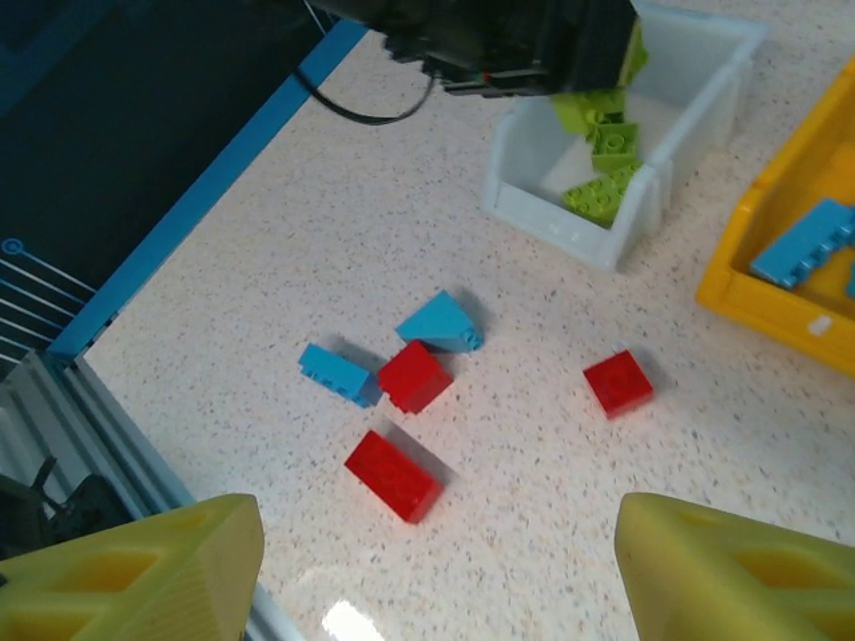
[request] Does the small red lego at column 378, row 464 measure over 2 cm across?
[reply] Yes
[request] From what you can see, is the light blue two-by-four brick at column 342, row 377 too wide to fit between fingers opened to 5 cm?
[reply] No
